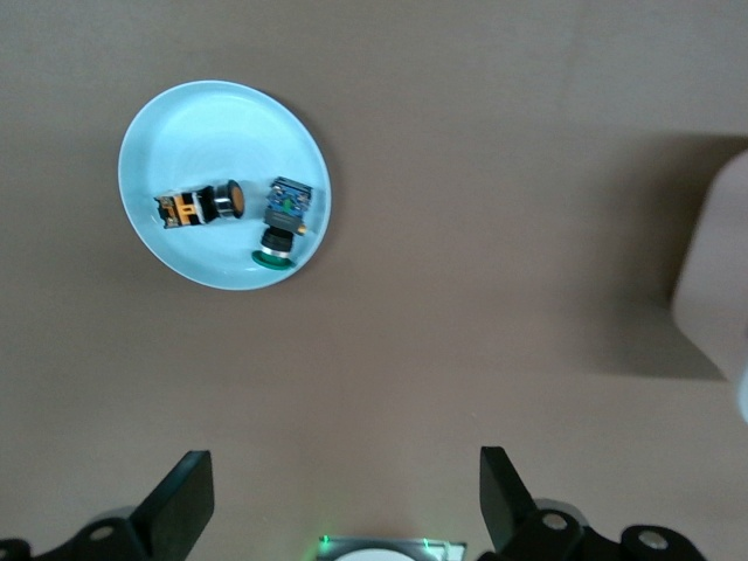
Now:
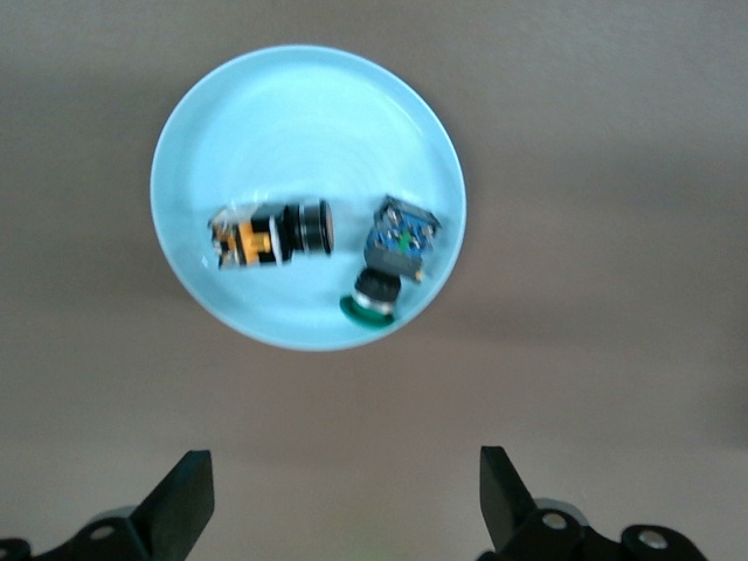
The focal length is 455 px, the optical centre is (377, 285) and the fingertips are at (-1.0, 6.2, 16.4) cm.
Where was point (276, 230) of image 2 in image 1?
[197, 199]
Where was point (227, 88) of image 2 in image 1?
[164, 112]
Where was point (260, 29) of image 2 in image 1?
[181, 73]
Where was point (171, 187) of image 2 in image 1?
[133, 179]
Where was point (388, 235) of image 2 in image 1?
[275, 201]
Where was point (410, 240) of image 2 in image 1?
[291, 204]
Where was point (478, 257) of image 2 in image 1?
[350, 220]
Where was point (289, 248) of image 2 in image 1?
[210, 213]
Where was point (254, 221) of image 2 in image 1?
[183, 194]
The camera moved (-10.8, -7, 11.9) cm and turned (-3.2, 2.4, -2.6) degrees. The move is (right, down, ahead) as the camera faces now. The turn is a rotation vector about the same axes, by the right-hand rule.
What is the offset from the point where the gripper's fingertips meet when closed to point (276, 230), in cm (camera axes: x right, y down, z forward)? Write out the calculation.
Same point in image 1: (197, 199)
Lens distortion: small
Corrected for the turn = (197, 199) rotated by (3.2, -2.4, 2.6) degrees = (177, 162)
Disparity in x = 177 - 276 = -99 px
Pixels from centre = 177 - 377 = -200 px
Depth = (focal length · move right - pixels from centre · move ahead) / disparity = (455 · (-10.8) - (-200) · 11.9) / (-99) = (-4914 - (-2380)) / (-99) = -2534 / (-99) = 25.6 cm
Right of the camera = (x - centre x) · depth / focal length = (276 - 377) · 25.6 / 455 = -5.7 cm
Down from the camera = (y - centre y) · depth / focal length = (230 - 285) · 25.6 / 455 = -3.1 cm
From the fingertips = (right, down, depth) - fingertips = (-5.7, -3.1, 25.6) - (-1.0, 6.2, 16.4) = (-4.7, -9.3, 9.2) cm
Is that point where the fingertips would close? no
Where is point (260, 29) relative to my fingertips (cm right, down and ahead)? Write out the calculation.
Same point in image 1: (181, 73)
Lens distortion: small
Corrected for the turn = (181, 73) rotated by (3.2, -2.4, 2.6) degrees = (163, 27)
Disparity in x = 163 - 260 = -97 px
Pixels from centre = 163 - 377 = -214 px
Depth = (focal length · move right - pixels from centre · move ahead) / disparity = (455 · (-10.8) - (-214) · 11.9) / (-97) = (-4914 - (-2546.6)) / (-97) = -2367.4 / (-97) = 24.4 cm
Right of the camera ≈ -6.4 cm
Down from the camera ≈ -13.9 cm
From the fingertips = (right, down, depth) - fingertips = (-6.4, -13.9, 24.4) - (-1.0, 6.2, 16.4) = (-5.4, -20.1, 8.0) cm
Is that point where the fingertips would close? no
